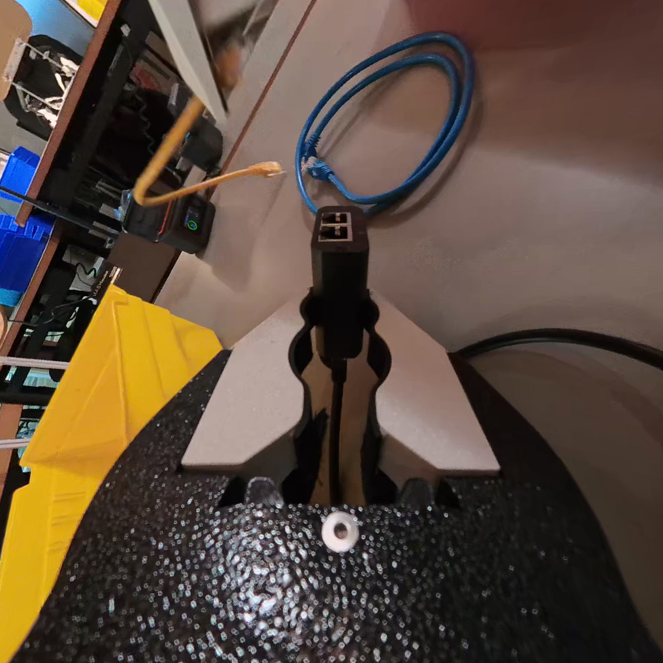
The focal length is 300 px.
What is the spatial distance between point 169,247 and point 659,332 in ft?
2.091

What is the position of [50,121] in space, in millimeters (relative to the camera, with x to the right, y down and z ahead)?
(-1351, -1018, 1450)

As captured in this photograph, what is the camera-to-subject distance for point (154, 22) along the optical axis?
119.6 centimetres

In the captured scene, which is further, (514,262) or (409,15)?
(409,15)

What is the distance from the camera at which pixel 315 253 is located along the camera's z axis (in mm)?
109

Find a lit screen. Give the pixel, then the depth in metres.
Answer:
(193, 217), 0.411 metres

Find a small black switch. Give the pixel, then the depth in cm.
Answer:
[337,270], 10.9 cm

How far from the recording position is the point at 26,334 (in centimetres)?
157.0

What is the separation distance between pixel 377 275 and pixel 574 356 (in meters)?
0.120

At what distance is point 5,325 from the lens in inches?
16.49

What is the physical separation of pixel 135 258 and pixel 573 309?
64.9 cm

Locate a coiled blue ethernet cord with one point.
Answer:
(405, 118)

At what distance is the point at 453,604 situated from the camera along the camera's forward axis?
43mm

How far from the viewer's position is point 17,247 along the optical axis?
1.379 m

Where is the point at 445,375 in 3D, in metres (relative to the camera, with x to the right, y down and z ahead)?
(0.033, 0.012, 0.086)

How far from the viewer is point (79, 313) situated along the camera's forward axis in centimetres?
213.1

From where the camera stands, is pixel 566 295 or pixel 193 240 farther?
pixel 193 240

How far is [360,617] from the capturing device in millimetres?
42

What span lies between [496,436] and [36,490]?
0.404 meters

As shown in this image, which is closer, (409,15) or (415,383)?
(415,383)
